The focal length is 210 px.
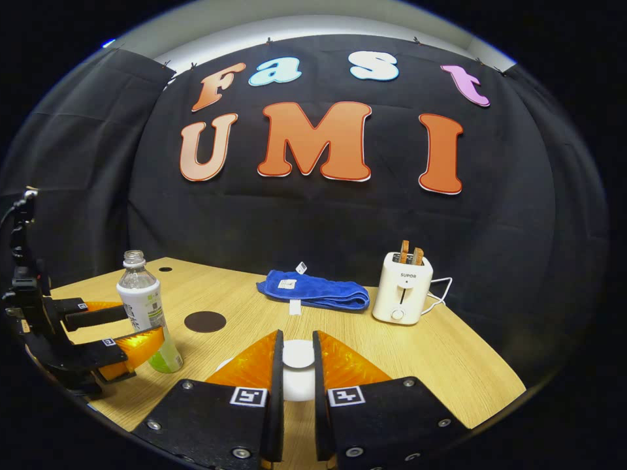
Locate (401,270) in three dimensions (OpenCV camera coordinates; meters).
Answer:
(0.184, 0.082, 0.401)

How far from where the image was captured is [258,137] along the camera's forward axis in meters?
0.596

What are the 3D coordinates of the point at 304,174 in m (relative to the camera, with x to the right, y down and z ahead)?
(-0.026, -0.203, 0.592)

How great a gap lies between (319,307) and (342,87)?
2.520 feet

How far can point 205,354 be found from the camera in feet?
0.872

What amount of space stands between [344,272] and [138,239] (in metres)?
0.993

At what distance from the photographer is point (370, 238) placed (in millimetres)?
592

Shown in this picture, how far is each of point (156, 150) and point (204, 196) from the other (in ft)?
1.457

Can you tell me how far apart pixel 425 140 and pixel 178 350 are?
82.7 cm

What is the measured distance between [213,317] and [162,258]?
587mm

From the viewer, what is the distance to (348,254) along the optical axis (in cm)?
61.7

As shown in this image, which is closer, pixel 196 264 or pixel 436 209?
pixel 436 209

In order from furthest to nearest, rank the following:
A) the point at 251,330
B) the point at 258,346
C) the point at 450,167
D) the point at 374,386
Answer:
the point at 450,167 > the point at 251,330 > the point at 258,346 > the point at 374,386

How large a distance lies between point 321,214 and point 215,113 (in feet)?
2.046

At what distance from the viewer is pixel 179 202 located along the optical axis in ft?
2.291

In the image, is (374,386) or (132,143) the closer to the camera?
(374,386)

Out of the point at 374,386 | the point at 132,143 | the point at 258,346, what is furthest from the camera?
the point at 132,143

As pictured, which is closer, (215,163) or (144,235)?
(215,163)

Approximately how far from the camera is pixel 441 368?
23.6 cm

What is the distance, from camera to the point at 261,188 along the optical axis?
2.061 feet

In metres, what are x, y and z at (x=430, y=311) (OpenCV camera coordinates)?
(0.320, 0.229, 0.462)

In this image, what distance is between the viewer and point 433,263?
557mm

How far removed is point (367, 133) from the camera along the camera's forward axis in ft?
1.722
